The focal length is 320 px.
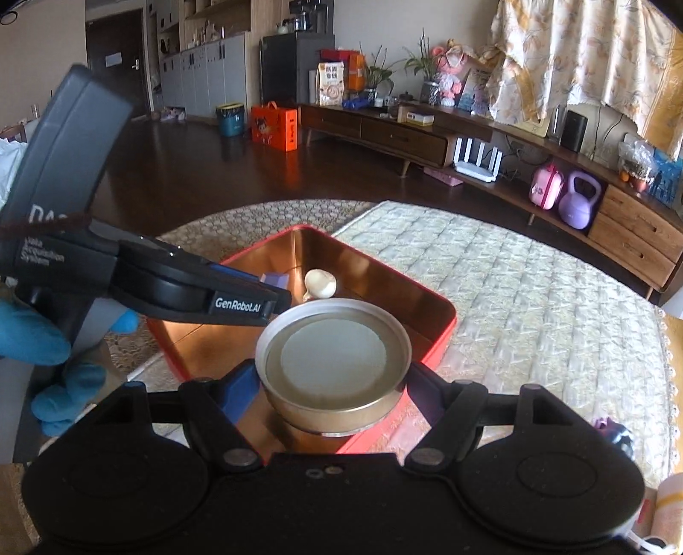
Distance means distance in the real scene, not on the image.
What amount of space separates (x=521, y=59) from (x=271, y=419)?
5.808 ft

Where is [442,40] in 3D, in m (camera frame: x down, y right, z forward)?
(-1.490, 0.640, 1.369)

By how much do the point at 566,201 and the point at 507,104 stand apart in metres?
0.601

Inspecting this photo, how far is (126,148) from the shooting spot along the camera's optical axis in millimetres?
2675

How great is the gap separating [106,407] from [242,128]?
2928mm

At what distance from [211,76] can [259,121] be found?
1166 millimetres

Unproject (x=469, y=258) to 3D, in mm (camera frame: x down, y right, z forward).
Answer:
(-44, 177, 393)

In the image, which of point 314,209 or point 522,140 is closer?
point 314,209

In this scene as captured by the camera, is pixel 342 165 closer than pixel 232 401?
No

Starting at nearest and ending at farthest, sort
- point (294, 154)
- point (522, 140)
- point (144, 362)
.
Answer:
point (144, 362) → point (522, 140) → point (294, 154)

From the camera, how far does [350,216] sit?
1.535 feet

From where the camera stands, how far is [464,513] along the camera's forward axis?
0.132ft

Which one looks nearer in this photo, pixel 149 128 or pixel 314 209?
pixel 314 209

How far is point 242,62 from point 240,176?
133.0 centimetres

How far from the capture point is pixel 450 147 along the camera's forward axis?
149.9 centimetres

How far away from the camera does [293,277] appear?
1.120ft

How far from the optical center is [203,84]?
2714 millimetres

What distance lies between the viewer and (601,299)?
0.340 metres

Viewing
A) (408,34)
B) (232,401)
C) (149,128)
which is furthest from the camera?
(149,128)

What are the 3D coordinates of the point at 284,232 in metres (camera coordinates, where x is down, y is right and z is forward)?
(-0.058, -0.049, 0.309)

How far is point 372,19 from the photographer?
1.571 meters

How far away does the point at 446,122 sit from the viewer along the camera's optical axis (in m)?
1.504
